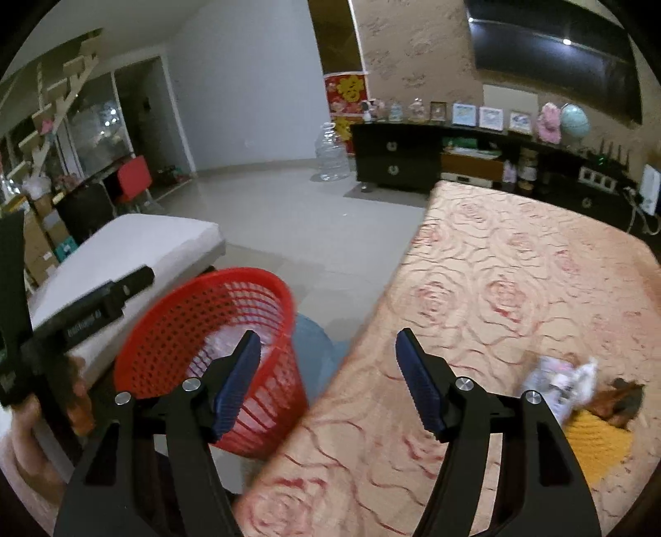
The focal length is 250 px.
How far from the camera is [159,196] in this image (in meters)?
2.820

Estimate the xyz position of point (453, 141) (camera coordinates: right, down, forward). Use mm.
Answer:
(656, -684, 1095)

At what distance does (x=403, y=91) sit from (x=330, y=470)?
1853 mm

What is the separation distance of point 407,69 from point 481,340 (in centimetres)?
173.0

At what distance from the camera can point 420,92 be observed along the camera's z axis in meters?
1.270

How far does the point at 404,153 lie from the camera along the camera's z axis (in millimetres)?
1222

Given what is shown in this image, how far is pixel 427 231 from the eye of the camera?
1.283 feet

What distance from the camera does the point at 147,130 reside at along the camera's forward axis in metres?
3.048

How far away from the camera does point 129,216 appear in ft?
2.430

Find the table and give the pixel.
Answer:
[517,269]

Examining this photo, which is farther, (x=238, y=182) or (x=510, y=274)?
(x=238, y=182)

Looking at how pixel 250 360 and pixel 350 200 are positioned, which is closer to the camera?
pixel 250 360

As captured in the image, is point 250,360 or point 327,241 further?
point 327,241

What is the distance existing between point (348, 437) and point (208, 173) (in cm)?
353.9

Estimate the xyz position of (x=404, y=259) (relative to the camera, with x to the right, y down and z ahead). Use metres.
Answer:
(0.107, -0.019, 0.348)

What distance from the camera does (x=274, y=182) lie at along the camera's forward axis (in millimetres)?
1994

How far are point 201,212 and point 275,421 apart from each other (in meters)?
2.050

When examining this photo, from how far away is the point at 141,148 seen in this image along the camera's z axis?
3.401 meters

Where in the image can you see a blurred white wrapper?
(558, 378)

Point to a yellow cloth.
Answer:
(599, 446)
